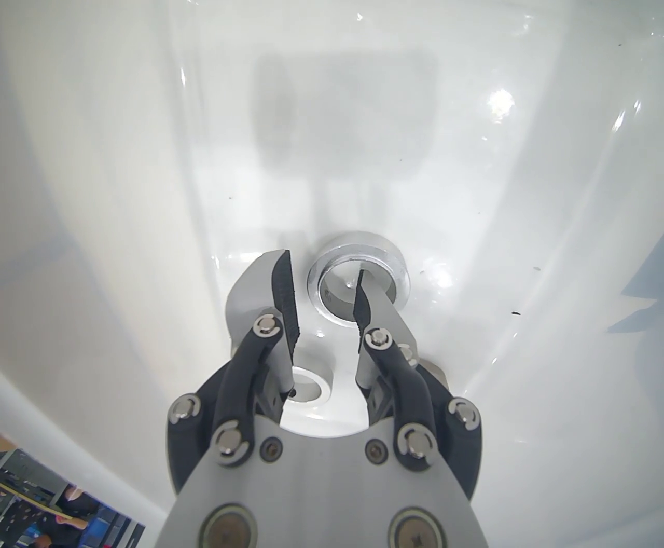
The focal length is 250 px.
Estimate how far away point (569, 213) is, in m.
0.100
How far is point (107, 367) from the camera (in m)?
0.179
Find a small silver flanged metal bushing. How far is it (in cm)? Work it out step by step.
Position in the image: (370, 251)
Edges: (309, 297), (404, 259)
Size in the image = √((404 − 309)² + (297 − 259)²) = 102 px
True size ≈ 5.1 cm
Distance = focal length × true size / size in the image = 250 × 5.1 / 102 = 12.5 cm
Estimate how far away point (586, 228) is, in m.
0.102
